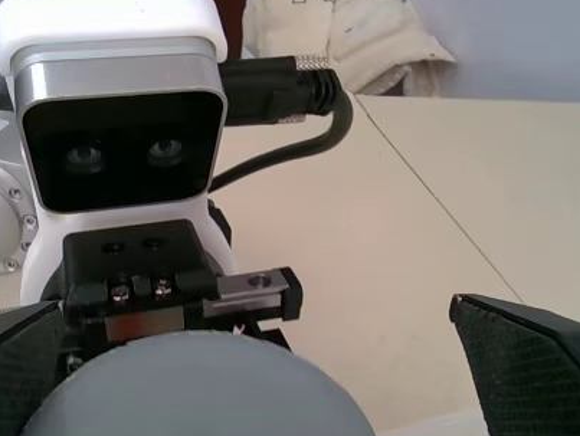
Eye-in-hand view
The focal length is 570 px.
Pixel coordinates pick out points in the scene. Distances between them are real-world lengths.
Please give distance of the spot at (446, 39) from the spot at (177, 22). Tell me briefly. The spot at (446, 39) and the spot at (177, 22) are 1.181m apart.
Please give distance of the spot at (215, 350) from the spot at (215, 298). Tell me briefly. The spot at (215, 350) and the spot at (215, 298) are 0.049m apart.
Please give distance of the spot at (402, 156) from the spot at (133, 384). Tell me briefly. The spot at (402, 156) and the spot at (133, 384) are 0.542m apart.
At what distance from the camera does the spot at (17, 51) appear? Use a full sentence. Along the camera's viewing axis, the spot at (17, 51) is 0.104m out.
